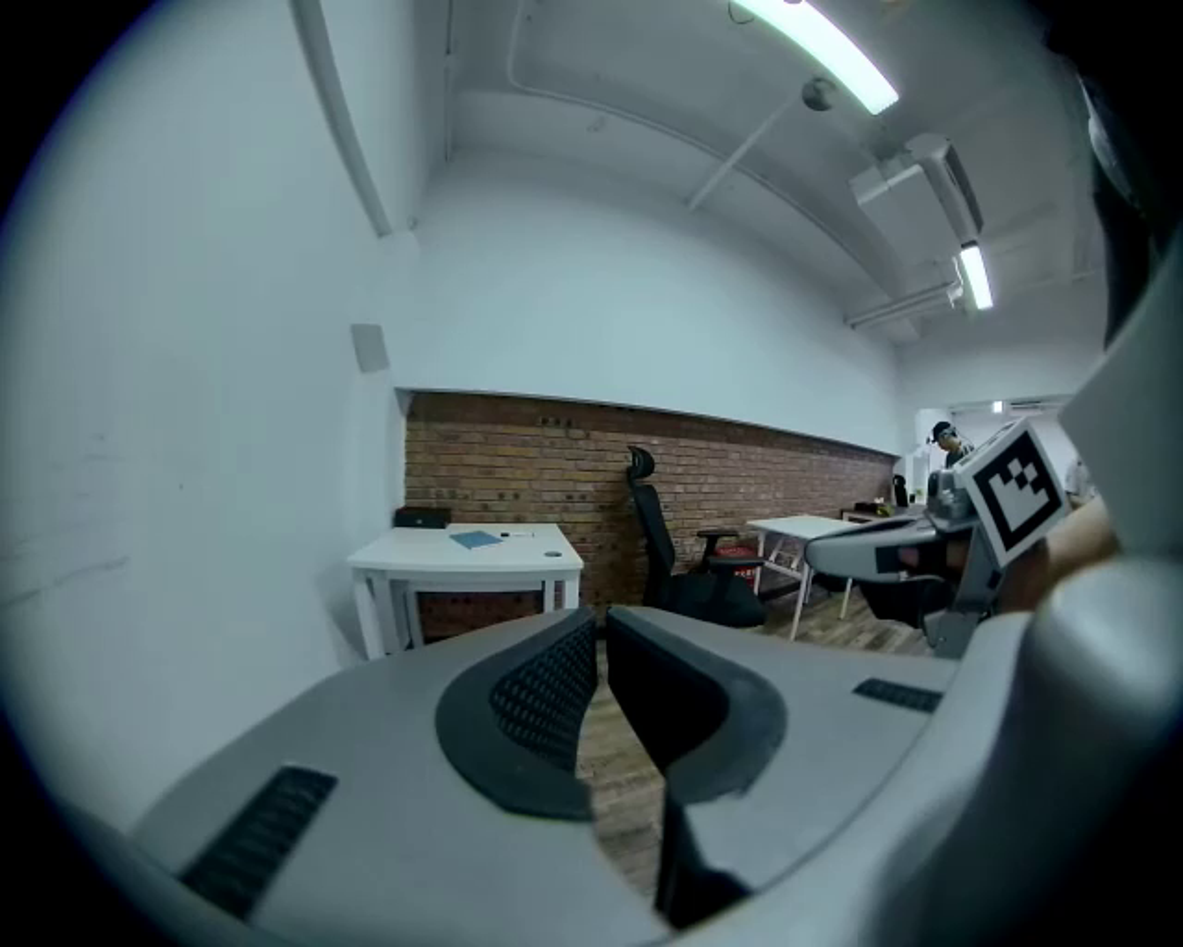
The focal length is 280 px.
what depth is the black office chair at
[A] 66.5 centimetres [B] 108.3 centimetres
B
